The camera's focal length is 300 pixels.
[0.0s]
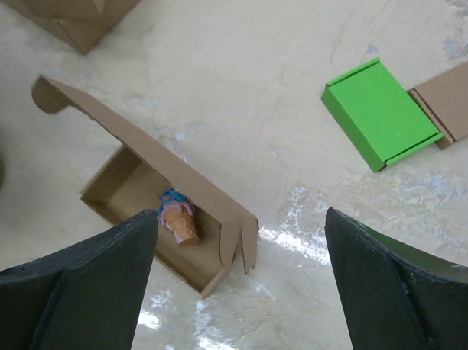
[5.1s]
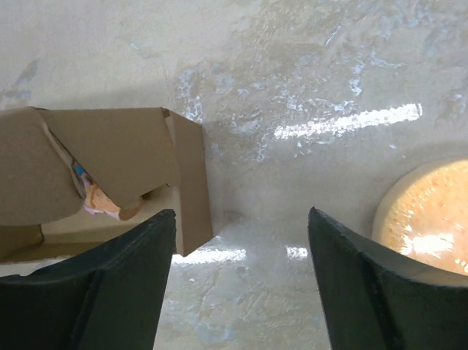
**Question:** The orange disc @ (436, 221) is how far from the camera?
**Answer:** About 15.4cm.

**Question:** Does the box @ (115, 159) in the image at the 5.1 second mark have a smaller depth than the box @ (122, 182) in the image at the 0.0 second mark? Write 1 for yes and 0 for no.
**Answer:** 1

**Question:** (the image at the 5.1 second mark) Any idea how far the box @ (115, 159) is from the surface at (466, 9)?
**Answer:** About 22.3cm.

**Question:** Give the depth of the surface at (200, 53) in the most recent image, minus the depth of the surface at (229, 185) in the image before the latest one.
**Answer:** -14.1cm.

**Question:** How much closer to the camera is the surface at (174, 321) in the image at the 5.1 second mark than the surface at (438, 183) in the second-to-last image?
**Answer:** 10.2cm.

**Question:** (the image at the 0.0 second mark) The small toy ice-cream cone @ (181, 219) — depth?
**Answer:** About 33.1cm.

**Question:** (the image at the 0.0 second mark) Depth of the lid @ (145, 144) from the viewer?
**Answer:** About 24.9cm.

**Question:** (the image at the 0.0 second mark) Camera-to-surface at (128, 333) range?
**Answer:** About 11.2cm.

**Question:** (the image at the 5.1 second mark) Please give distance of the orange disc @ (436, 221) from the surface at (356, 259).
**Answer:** About 9.8cm.

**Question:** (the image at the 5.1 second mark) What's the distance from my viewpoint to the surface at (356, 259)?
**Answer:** About 8.6cm.

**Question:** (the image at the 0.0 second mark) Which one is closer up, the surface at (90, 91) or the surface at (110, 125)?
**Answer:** The surface at (110, 125).

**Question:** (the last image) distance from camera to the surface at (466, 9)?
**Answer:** About 18.1cm.

